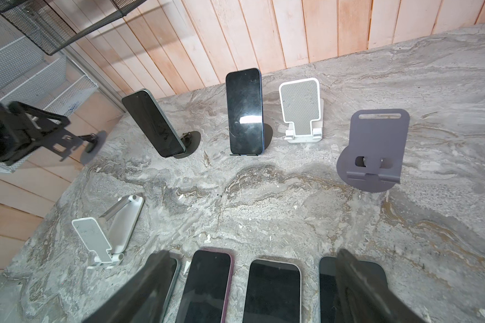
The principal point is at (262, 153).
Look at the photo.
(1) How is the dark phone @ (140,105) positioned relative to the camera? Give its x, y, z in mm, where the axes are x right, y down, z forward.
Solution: -222, -92, 371
